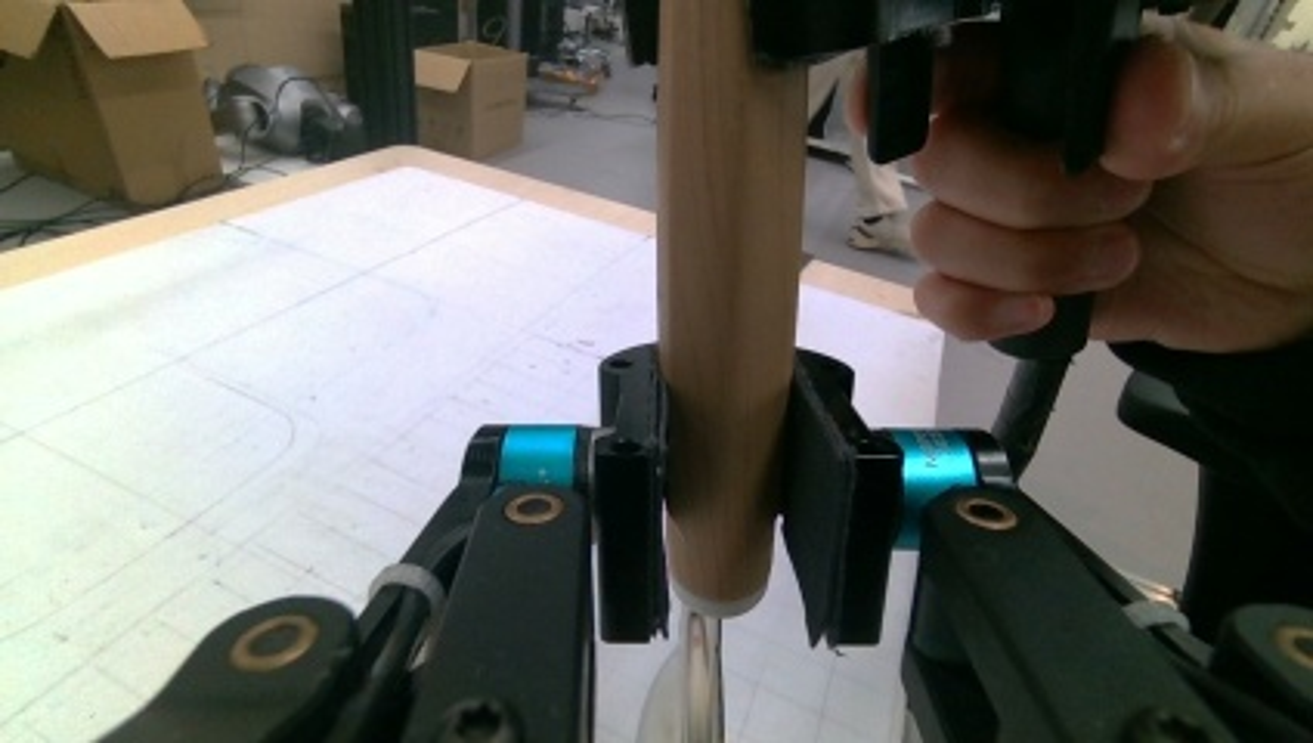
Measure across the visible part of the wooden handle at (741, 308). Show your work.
Physical span ≈ 1.8 cm
Edge pixels: (661, 308), (794, 308)
Span in pixels = 794 - 661 = 133 px
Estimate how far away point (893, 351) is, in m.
0.467
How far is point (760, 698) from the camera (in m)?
0.235
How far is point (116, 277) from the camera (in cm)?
40.4
